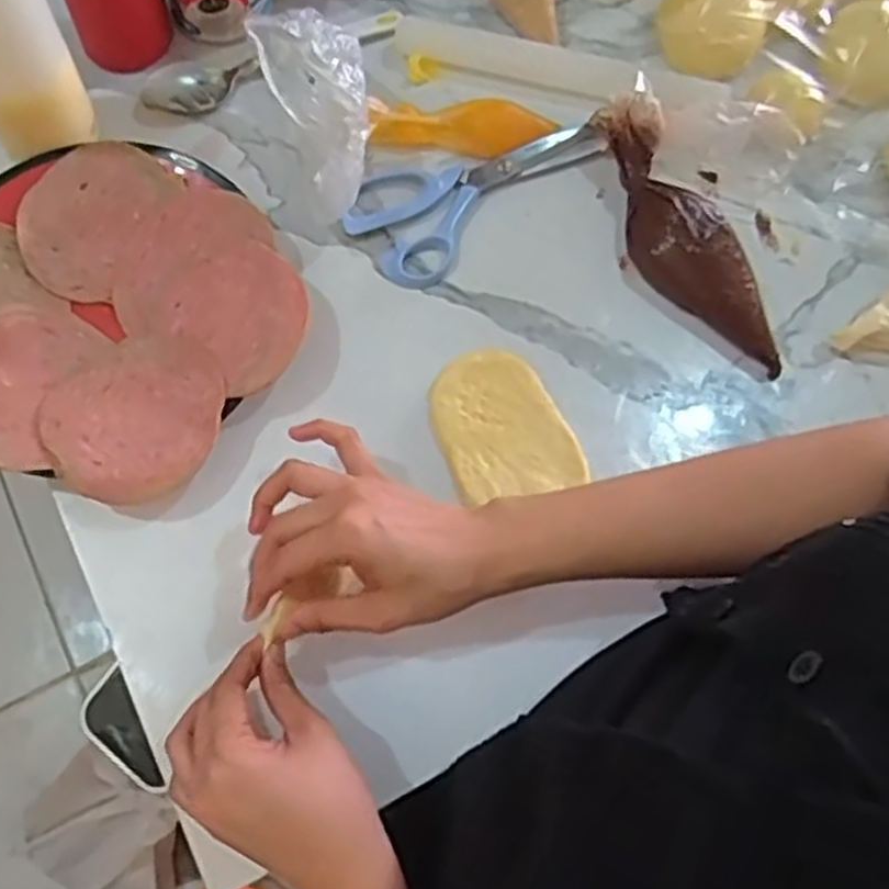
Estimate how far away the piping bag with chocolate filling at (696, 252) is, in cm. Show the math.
Edge pixels: (607, 104), (770, 380)
Actual size ≈ 19.7 cm
Size in pixels = √((770 − 607)² + (380 − 104)²) = 321 px
Focal length ≈ 890 px
Depth = focal length × actual size / size in pixels = 890 × 19.7 / 321 = 54.6 cm
